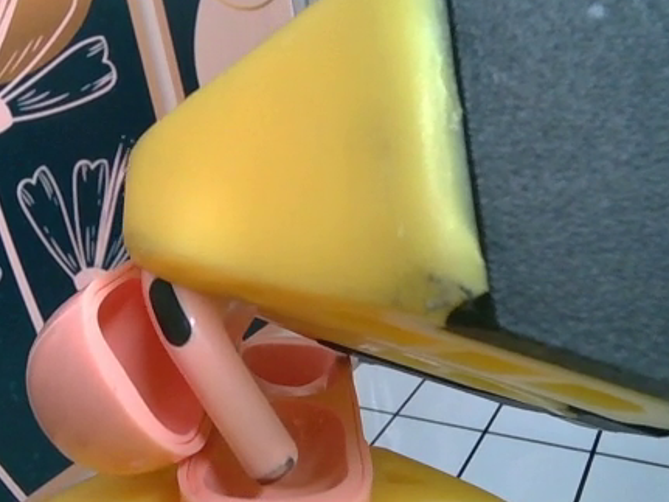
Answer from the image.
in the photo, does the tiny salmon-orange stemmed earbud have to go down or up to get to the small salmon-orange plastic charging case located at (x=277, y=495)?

Down.

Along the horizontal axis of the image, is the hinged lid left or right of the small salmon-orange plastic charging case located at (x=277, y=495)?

Left.

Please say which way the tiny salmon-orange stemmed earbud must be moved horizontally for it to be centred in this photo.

Right.

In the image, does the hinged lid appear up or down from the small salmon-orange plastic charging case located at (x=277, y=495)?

Up.

